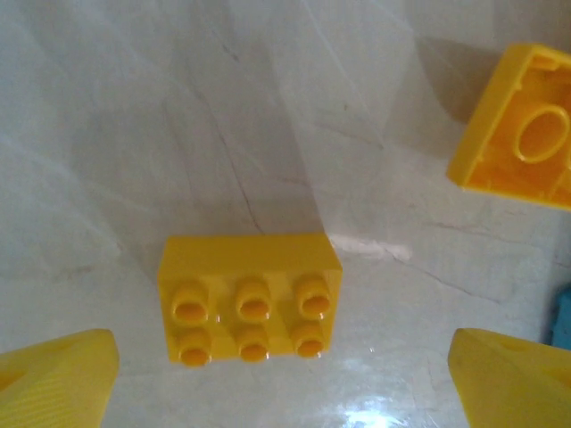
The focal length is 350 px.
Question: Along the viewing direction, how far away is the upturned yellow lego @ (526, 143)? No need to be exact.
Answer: about 3 inches

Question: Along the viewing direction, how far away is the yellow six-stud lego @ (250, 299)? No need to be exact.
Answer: about 4 inches

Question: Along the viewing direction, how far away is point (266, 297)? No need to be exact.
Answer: about 3 inches

